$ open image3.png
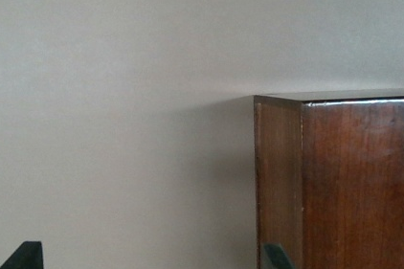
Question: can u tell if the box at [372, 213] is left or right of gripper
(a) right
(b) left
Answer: (a)

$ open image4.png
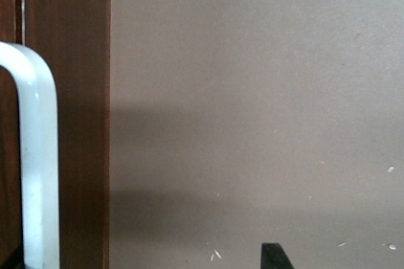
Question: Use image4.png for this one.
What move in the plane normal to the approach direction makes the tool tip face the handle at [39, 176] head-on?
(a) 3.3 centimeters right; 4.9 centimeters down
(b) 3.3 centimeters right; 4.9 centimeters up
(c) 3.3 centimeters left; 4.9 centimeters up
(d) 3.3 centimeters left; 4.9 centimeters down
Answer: (c)

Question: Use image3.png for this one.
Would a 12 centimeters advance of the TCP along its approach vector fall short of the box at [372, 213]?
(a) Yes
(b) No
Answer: (a)

